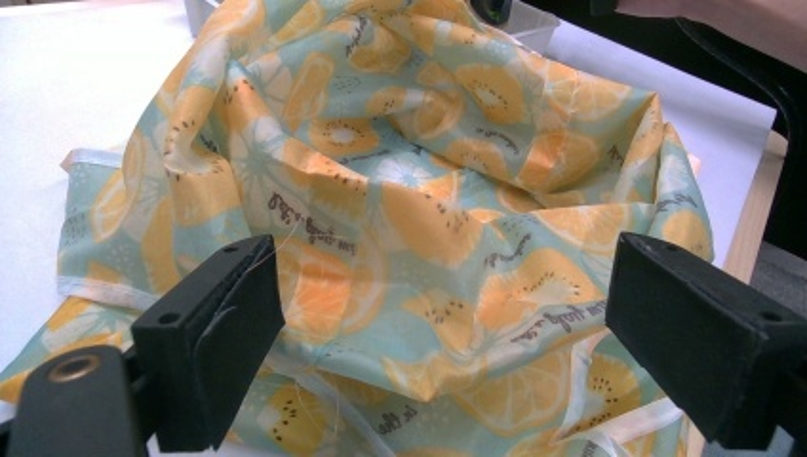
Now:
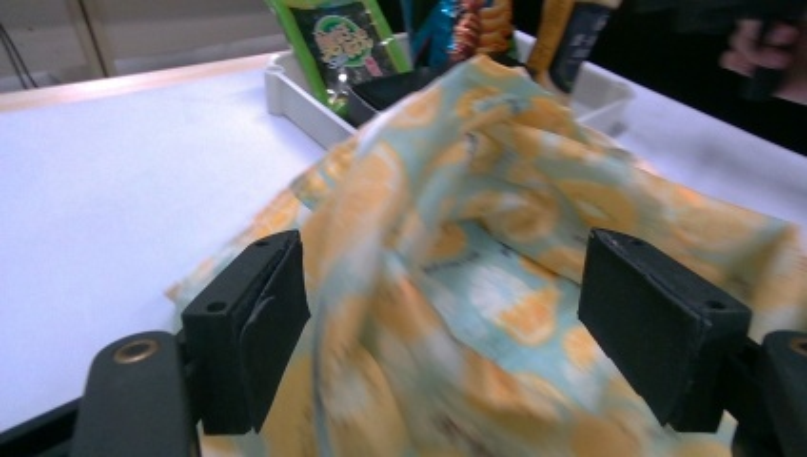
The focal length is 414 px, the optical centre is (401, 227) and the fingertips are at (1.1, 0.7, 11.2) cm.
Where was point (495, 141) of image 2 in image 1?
[396, 36]
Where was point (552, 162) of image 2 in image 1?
[447, 49]
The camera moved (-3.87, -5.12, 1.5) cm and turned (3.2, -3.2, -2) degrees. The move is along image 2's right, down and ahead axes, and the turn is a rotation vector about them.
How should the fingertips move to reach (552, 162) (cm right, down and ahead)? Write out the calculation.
In image 1: (447, 49)
Lens distortion: small
Corrected for the turn = (447, 49) rotated by (-3.2, 3.2, 2) degrees = (475, 77)
Disparity in y = 77 - 162 = -85 px
Pixels from centre = 77 - 227 = -150 px
Depth = (focal length × move down - pixels from centre × move ahead) / disparity = (414 × (-5.12) - (-150) × 1.5) / (-85) = (-2119.68 - (-225)) / (-85) = -1894.68 / (-85) = 22.3 cm
Right of the camera = (x - centre x) × depth / focal length = (552 - 401) × 22.3 / 414 = 8.1 cm
Down from the camera = (y - centre y) × depth / focal length = (162 - 227) × 22.3 / 414 = -3.5 cm
From the fingertips = (right, down, depth) - fingertips = (8.1, -3.5, 22.3) - (1.1, 0.7, 11.2) = (7.0, -4.2, 11.1) cm
Would the fingertips close on that exact spot? no
